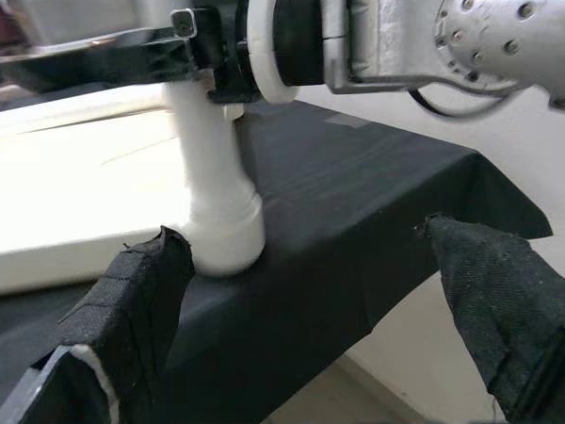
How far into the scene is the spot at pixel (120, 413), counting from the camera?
I'd say 6.6 centimetres.
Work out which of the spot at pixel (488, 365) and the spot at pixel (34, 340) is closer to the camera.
Pretty sure it's the spot at pixel (488, 365).
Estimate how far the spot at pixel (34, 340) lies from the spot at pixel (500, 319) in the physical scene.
Looks like 27.6 centimetres.
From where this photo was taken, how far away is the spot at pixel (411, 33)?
Somewhere near 17.5 centimetres.
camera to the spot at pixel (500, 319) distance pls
The camera is 7.5 centimetres from the spot at pixel (500, 319).
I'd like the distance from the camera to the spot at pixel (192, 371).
The depth is 25.1 centimetres.
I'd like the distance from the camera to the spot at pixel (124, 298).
Looks like 7.0 centimetres.
